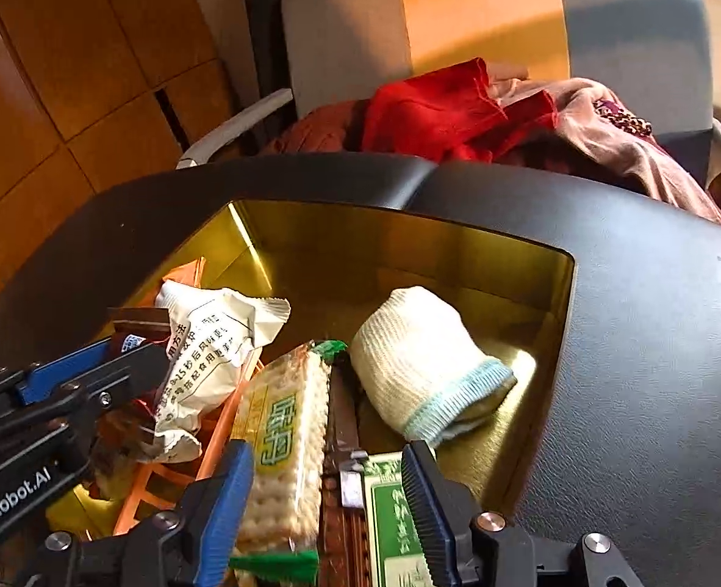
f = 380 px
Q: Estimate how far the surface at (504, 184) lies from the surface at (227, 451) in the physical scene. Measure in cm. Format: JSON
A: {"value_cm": 35.4}
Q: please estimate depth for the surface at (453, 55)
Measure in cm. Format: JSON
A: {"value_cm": 73.7}
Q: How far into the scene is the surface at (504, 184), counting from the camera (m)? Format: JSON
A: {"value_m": 0.354}
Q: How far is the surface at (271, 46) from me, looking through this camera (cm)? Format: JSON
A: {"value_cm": 96.9}
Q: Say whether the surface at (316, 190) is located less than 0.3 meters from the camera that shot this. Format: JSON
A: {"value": false}
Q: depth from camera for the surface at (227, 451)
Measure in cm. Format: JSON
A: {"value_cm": 10.1}
